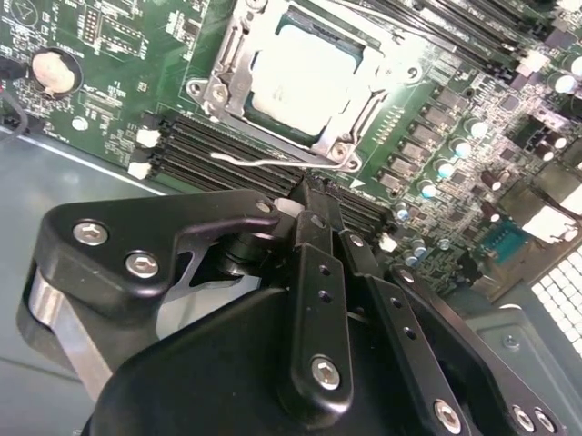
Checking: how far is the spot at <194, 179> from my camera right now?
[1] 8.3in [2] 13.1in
[1] 8.3in
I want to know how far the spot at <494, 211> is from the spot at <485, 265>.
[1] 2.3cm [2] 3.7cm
[2] 3.7cm
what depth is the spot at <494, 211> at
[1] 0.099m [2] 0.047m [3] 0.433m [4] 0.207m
[4] 0.207m
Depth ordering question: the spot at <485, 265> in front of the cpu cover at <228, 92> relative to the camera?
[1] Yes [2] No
[2] No
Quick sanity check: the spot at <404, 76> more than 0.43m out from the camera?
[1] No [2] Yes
[1] No
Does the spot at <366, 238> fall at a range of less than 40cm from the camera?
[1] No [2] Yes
[2] Yes
